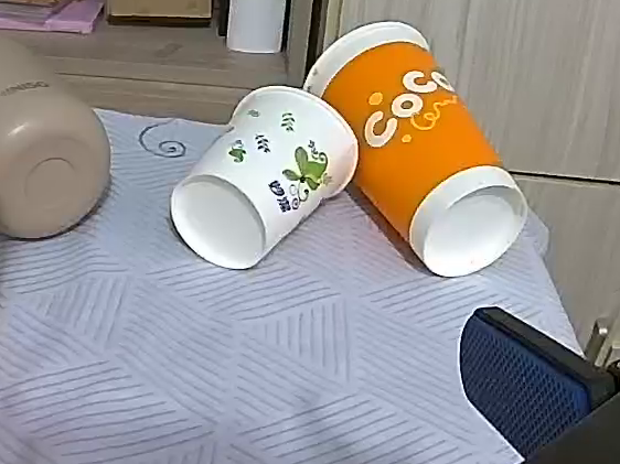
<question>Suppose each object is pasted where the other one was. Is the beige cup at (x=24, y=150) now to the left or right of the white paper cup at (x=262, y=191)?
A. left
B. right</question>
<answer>B</answer>
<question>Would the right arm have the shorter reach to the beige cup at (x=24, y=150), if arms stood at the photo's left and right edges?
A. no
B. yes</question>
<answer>A</answer>
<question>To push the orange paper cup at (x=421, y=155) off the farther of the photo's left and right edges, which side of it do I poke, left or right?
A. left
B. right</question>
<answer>B</answer>
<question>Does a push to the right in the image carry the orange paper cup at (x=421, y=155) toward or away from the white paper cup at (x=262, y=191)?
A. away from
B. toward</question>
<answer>A</answer>
